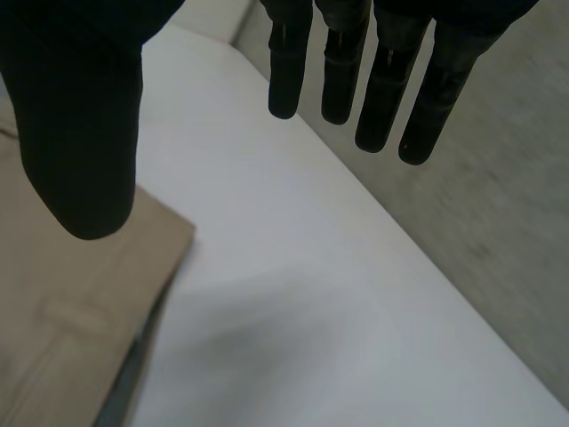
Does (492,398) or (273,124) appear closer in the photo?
(492,398)

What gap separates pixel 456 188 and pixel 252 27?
2.124 ft

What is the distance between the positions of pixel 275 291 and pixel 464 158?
1.369 feet

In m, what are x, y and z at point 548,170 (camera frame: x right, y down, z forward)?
(0.384, -0.058, 0.497)

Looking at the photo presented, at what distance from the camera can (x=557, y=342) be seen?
499 millimetres

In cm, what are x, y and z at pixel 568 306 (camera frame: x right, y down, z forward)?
(40.5, 13.5, 49.0)

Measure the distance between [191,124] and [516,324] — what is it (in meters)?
0.573

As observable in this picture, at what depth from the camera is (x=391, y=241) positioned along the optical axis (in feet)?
1.897

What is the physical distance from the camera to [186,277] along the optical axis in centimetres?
30.0

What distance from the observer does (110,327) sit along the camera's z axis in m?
0.226

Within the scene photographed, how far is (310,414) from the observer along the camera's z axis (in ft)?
0.877

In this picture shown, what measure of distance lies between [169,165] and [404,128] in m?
0.435

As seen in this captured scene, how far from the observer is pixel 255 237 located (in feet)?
1.286

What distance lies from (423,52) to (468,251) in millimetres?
349

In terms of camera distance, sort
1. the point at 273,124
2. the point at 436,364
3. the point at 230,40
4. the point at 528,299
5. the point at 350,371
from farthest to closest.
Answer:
the point at 230,40 → the point at 273,124 → the point at 528,299 → the point at 436,364 → the point at 350,371

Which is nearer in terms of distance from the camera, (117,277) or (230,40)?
(117,277)

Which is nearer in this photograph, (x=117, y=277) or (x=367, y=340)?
(x=117, y=277)

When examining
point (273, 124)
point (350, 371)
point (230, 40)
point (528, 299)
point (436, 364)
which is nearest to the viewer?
point (350, 371)

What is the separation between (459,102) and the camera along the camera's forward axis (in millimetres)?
575

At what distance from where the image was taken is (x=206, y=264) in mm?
323

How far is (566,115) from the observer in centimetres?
48.1

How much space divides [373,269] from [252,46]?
685 mm

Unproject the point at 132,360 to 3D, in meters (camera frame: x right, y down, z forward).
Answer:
(-0.098, 0.099, 0.229)
